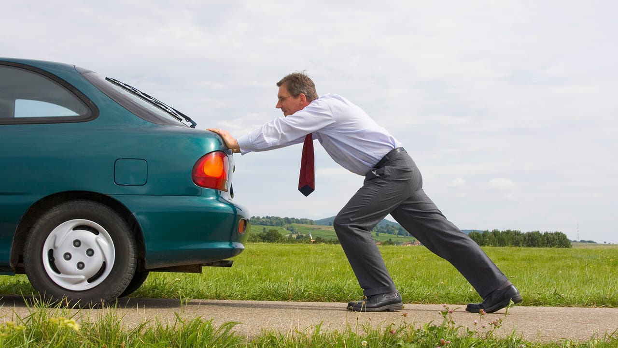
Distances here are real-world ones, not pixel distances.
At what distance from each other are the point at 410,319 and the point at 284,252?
9888 millimetres

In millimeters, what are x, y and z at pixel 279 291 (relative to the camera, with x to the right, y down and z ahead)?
(-260, 1042, 5434)

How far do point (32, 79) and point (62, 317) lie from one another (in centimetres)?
219

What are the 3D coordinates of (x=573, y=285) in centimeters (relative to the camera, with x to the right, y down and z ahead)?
(280, 118, 647)

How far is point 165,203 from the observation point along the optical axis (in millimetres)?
3916

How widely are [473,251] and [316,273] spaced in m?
2.77

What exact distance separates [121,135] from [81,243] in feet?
2.43

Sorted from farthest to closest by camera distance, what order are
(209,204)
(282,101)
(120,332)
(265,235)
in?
(265,235), (282,101), (209,204), (120,332)

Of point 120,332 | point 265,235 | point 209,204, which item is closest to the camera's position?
point 120,332

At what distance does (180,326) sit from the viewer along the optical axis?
2.96 metres

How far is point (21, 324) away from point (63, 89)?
1752 millimetres

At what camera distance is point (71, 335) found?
9.41ft

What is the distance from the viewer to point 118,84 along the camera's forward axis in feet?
15.1

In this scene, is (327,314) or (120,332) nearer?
(120,332)

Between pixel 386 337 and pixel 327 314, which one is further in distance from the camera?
pixel 327 314

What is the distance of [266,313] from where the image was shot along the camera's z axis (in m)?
4.13

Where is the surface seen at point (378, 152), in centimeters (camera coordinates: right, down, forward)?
(52, -16, 451)

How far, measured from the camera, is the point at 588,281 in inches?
283

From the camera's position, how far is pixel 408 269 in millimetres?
9086

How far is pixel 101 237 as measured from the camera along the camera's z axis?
154 inches

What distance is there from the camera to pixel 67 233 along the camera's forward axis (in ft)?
12.9

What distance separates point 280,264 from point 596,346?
6.27m

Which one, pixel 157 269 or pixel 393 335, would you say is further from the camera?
pixel 157 269
